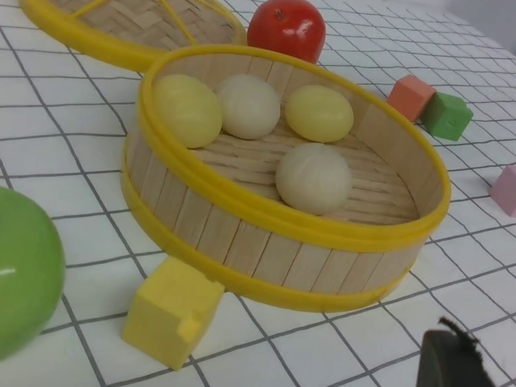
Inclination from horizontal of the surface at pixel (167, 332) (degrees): 88
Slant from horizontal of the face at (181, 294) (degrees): 1
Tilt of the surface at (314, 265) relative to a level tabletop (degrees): 88
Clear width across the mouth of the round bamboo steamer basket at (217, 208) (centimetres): 20.8
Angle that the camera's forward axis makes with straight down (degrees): 57
